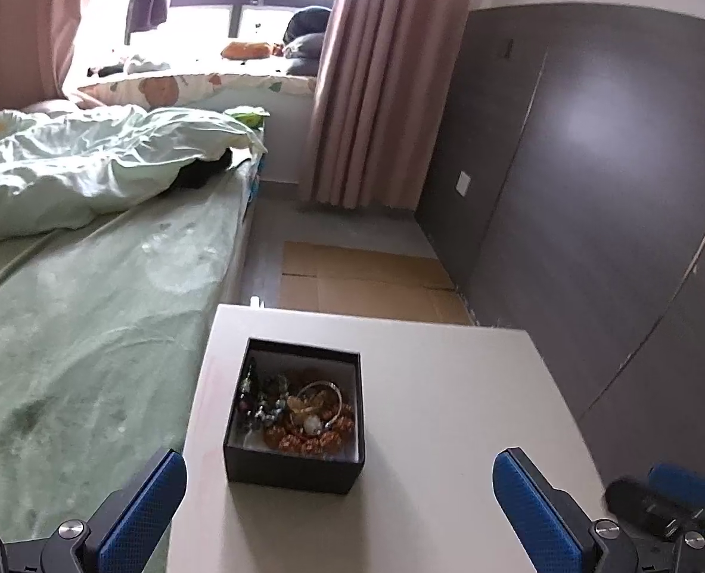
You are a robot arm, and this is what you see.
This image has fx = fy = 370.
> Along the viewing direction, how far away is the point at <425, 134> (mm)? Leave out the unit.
1618
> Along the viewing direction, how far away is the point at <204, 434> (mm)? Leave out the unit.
283
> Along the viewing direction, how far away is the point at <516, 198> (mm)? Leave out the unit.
1071
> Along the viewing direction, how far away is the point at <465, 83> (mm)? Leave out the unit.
1404
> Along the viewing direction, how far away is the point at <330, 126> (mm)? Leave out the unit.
1514
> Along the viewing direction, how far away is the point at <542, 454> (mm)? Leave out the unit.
329
